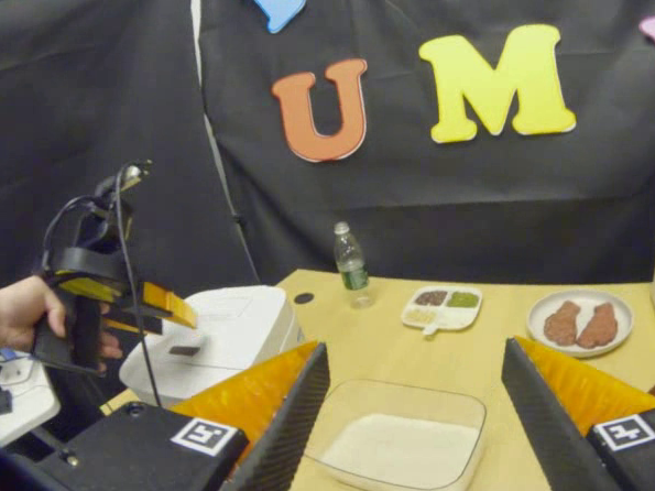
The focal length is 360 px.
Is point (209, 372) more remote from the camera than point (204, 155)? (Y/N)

N

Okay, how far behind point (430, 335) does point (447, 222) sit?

Compared with point (430, 335), point (447, 222) is farther from the lens by 0.223 m.

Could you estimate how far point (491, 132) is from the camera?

Point (491, 132) lies at roughly 0.723 m from the camera.

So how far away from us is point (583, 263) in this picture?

The photo places point (583, 263) at a depth of 0.689 m.

